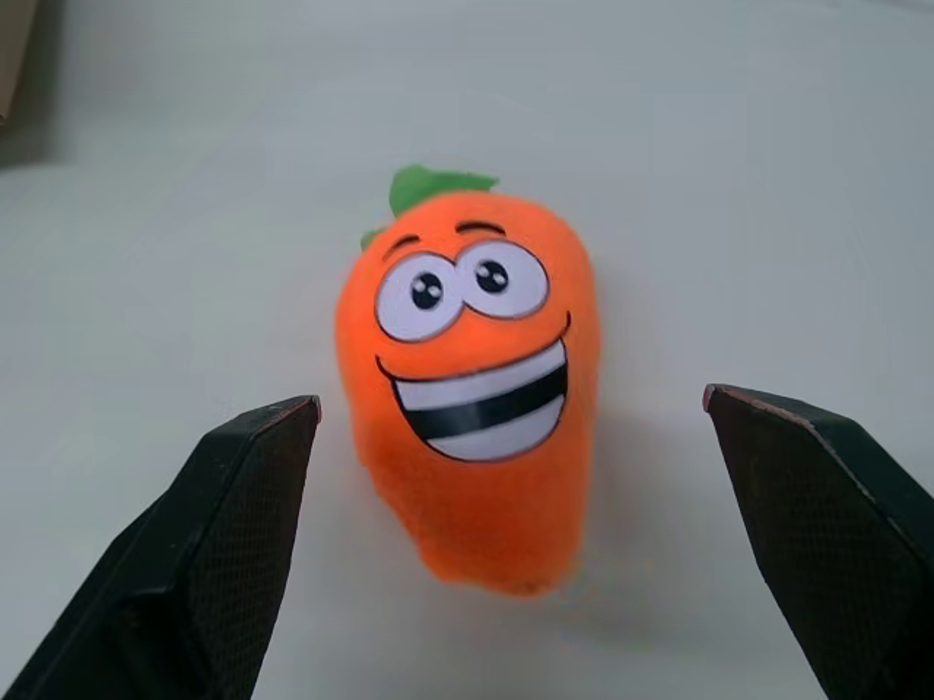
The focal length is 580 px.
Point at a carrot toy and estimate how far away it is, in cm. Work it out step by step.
Location: (469, 321)
Edges: (340, 368), (595, 393)
Span in pixels = sqrt((595 - 340)^2 + (393 - 368)^2) = 256 px
Physical span: about 5.8 cm
Distance from the camera = focal length * physical span / span in pixels = 580 * 5.8 / 256 = 13.1 cm
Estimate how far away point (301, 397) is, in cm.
10.1
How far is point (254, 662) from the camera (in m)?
0.071
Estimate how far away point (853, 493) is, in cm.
6.5
